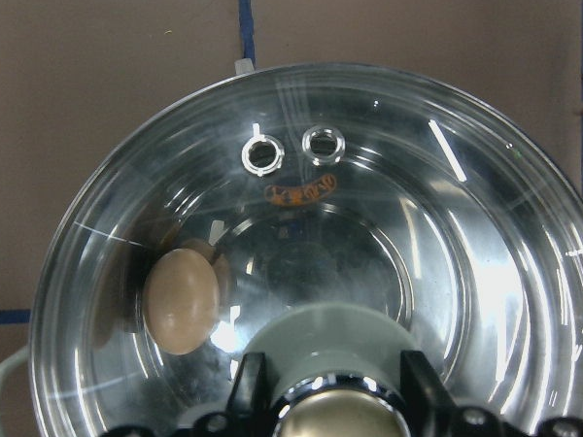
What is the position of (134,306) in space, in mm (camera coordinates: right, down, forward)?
(-80, 45, 231)

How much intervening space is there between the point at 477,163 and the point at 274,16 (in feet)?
0.606

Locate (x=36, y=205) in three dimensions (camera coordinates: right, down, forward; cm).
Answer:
(-17.7, -0.9, 31.5)

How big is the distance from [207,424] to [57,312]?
0.363ft

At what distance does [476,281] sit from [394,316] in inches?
2.24

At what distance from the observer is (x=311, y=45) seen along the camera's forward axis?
308mm

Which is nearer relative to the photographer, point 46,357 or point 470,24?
point 46,357

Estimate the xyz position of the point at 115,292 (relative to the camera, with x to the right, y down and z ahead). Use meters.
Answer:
(-0.082, 0.035, 0.212)

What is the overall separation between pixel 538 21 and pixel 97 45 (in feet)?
1.006

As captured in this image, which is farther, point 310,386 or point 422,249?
point 422,249

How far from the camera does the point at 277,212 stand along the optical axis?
261 millimetres

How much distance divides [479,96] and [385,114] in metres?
0.154

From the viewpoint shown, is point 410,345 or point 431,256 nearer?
point 410,345

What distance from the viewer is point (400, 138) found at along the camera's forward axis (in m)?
0.204

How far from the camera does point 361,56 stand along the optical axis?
0.309m

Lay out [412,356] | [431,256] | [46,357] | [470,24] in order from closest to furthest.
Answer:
[412,356]
[46,357]
[431,256]
[470,24]

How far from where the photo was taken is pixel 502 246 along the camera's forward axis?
0.211 m

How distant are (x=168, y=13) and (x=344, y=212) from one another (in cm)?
18.3

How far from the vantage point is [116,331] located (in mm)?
217

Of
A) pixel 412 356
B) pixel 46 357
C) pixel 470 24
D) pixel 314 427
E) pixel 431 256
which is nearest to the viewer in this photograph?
pixel 314 427

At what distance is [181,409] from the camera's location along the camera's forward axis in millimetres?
252

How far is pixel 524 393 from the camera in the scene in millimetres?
210

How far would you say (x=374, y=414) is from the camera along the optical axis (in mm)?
124
